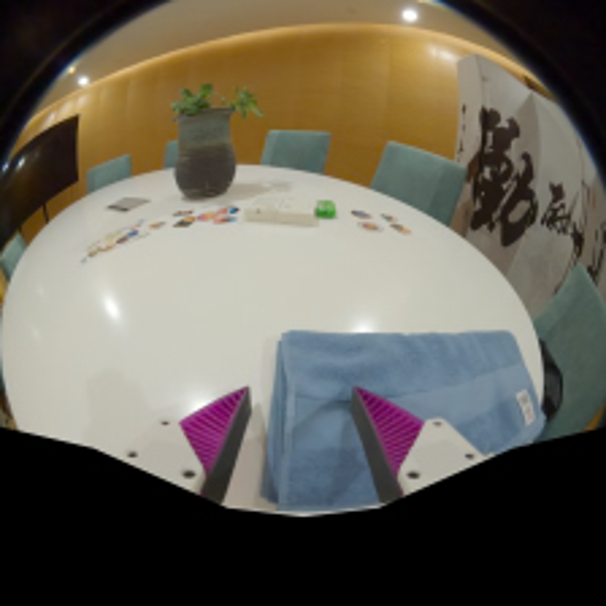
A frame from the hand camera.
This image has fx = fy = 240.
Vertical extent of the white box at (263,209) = 2.7 centimetres
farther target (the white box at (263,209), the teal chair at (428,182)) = the teal chair
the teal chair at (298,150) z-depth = 133.6 centimetres
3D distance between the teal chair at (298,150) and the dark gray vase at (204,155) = 102.9 centimetres
